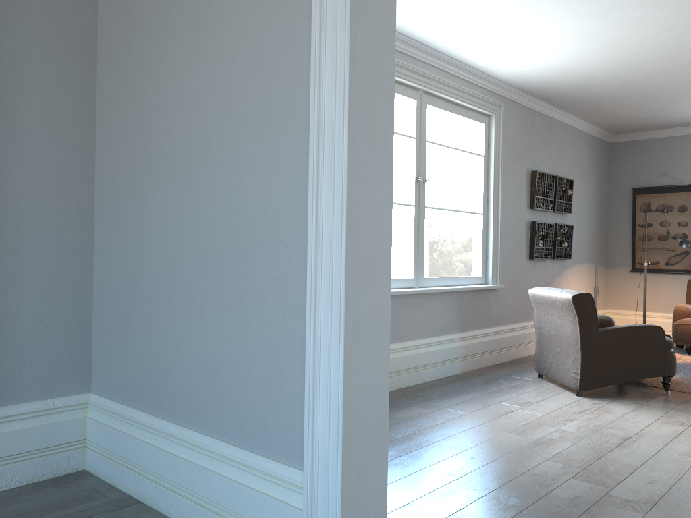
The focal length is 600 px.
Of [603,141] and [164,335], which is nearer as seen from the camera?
[164,335]

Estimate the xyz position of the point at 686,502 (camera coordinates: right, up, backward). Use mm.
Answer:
(1479, -1071, -2594)

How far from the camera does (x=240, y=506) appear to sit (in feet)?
6.75

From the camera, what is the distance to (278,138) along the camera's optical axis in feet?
6.60

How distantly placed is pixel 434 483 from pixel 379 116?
1.75 meters

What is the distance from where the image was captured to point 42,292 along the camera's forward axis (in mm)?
2734

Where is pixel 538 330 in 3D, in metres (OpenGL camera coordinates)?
(1.68, -0.66, -5.18)

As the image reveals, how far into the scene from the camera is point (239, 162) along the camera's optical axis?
215 cm

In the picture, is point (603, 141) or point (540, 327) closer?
point (540, 327)

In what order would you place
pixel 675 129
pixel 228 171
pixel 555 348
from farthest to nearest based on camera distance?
pixel 675 129
pixel 555 348
pixel 228 171

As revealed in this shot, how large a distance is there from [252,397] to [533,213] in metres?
5.10

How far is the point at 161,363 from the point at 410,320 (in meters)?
2.70

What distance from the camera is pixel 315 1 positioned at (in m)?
1.84

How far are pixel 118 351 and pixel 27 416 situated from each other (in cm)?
48

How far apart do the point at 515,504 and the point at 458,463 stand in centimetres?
51

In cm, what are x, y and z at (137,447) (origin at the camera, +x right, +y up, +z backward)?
(-87, -81, -252)

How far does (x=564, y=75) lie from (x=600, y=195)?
2.94m

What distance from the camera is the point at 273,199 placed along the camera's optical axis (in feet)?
6.64

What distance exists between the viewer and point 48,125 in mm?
2742

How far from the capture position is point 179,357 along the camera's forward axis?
2.40 meters

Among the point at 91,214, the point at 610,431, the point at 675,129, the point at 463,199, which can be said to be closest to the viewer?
the point at 91,214

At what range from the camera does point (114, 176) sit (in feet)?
9.11

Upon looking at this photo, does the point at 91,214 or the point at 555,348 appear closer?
the point at 91,214
